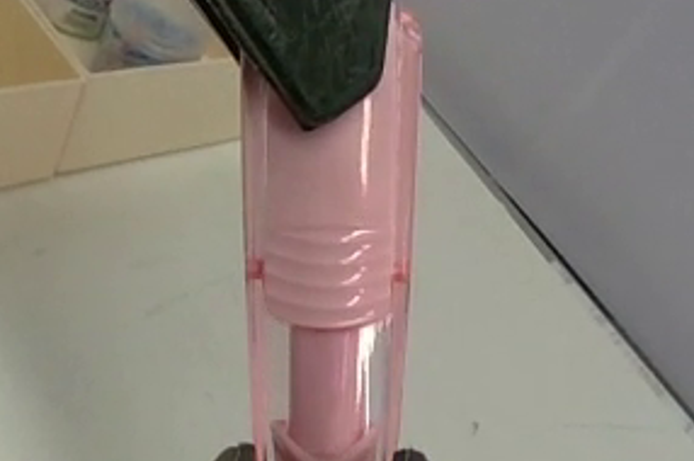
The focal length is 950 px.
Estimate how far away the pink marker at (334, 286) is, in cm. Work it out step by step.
Real span ≈ 2.3 cm
Endpoints: (248, 286), (406, 286)
Span in pixels = 406 - 248 = 158 px
Depth = focal length * real span / span in pixels = 950 * 2.3 / 158 = 13.8 cm
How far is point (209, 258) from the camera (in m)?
0.539
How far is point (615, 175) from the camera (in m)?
0.687
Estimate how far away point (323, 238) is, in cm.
13.4
